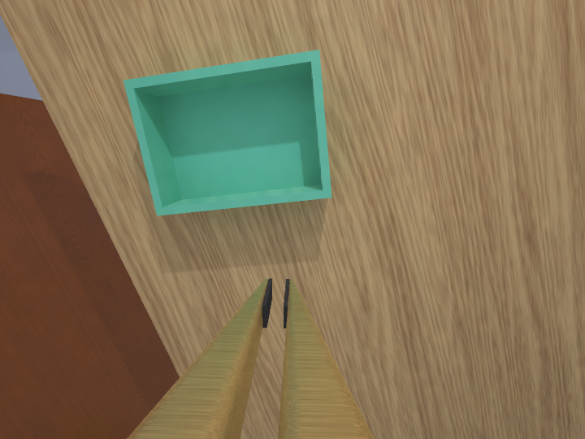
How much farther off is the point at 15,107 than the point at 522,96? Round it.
14 inches more distance.
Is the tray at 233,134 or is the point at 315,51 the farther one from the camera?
That would be the tray at 233,134.
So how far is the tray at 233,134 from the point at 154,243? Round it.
Straight line: 5 inches.
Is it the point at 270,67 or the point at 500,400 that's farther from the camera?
It would be the point at 500,400.
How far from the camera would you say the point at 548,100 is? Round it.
About 8 inches from the camera.
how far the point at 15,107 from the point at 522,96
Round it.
About 33 inches apart.
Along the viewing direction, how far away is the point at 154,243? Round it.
It's roughly 10 inches from the lens.
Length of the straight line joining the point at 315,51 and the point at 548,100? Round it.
Somewhere around 7 inches.
